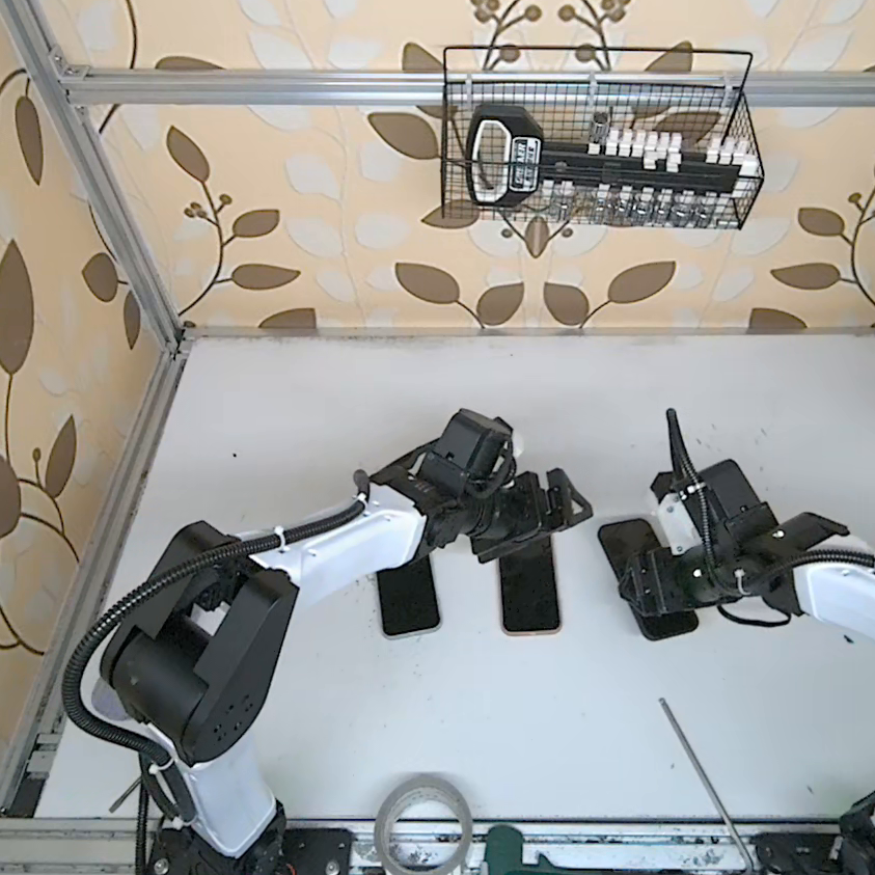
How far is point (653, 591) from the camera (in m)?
0.788
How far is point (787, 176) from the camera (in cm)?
104.9
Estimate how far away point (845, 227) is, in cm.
111.0
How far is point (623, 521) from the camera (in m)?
0.941
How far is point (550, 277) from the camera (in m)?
1.186
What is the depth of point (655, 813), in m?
0.790
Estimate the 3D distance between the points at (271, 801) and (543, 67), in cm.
83.9
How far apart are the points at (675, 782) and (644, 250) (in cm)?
71.6
